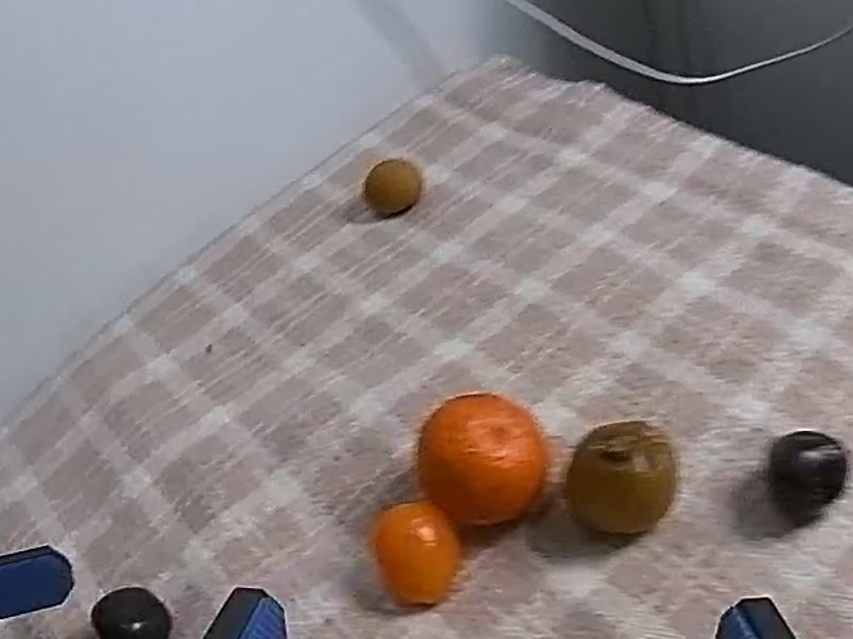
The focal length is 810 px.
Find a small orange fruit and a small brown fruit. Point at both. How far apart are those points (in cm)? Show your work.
Small orange fruit: pixel (477, 445), depth ≈ 22.5 cm
Small brown fruit: pixel (623, 469), depth ≈ 21.6 cm
Gap across the image ≈ 4.0 cm
Depth gap = 22.5 − 21.6 = 0.9 cm
Distance = √(gap across the image² + depth gap²) = √(4.0² + 0.9²) = 4.1 cm
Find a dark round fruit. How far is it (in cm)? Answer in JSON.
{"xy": [129, 617], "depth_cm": 22.2}
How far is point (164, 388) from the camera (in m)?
0.312
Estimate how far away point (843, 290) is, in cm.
26.9
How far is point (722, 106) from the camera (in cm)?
51.5
